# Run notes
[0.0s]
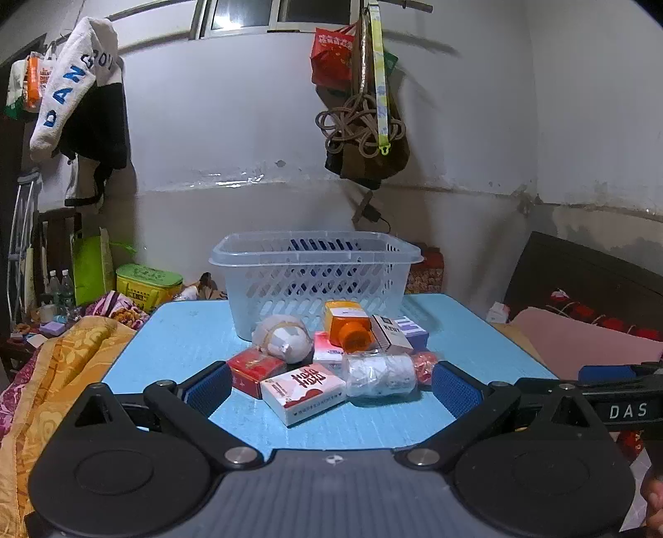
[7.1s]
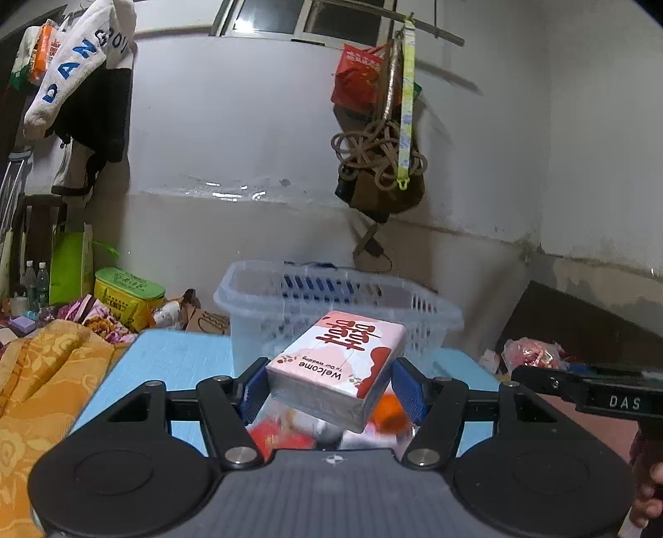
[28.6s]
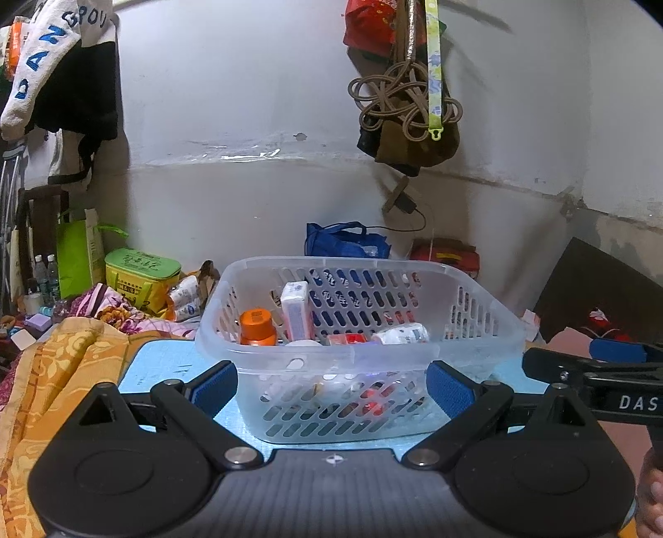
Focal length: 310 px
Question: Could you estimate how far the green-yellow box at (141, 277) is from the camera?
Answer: roughly 85.5 cm

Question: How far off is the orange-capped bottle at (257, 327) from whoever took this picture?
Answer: roughly 29.5 cm

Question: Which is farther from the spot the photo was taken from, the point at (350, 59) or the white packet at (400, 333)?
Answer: the point at (350, 59)

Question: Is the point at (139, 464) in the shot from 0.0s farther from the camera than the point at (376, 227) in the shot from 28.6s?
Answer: no

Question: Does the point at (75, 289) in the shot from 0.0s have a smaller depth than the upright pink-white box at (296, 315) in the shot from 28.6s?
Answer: no

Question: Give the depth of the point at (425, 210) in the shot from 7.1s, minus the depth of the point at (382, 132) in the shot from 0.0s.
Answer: 32.2 cm

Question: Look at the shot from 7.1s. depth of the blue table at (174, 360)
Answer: roughly 36.7 cm

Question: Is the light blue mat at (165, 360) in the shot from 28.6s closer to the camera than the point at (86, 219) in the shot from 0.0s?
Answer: yes

